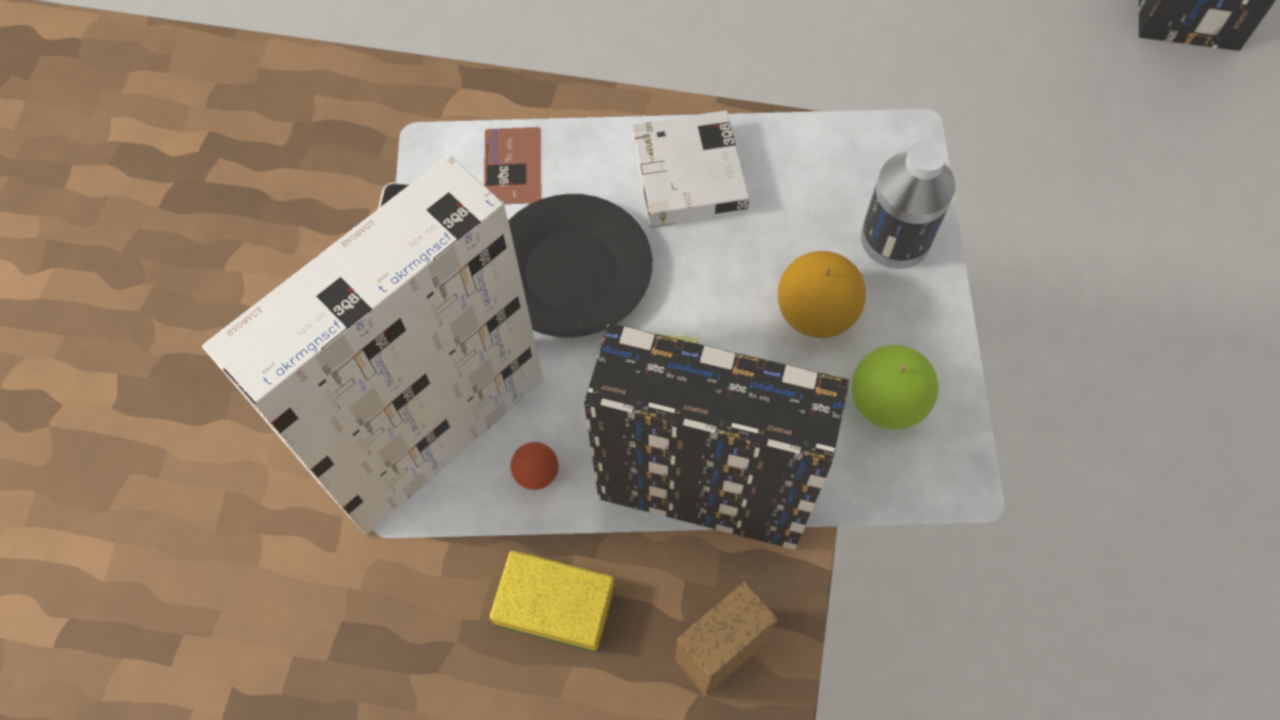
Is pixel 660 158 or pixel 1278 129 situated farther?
pixel 1278 129

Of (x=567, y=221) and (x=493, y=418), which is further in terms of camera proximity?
(x=567, y=221)

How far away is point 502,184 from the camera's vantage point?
1.067 m

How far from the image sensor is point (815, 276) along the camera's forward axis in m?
0.945

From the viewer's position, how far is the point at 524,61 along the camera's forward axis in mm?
2295

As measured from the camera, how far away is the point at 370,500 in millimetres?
886

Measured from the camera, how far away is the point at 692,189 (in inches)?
40.58

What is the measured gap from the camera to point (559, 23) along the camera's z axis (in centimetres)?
233.4

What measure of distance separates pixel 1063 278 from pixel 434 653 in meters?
1.559

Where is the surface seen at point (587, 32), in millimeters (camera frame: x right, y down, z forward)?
(-108, -671, 2324)

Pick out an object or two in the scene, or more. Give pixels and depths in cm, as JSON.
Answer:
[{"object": "bottle", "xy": [908, 206], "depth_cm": 94.0}, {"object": "sponge", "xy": [553, 601], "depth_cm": 87.5}]

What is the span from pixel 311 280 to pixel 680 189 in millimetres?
421

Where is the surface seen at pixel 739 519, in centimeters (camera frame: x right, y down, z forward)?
(7.8, 12.4, 88.4)

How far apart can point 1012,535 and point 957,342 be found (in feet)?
3.263

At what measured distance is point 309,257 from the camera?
1038 millimetres

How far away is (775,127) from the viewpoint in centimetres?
109.1

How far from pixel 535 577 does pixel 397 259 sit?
29.9 centimetres

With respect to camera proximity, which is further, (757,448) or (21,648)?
(21,648)
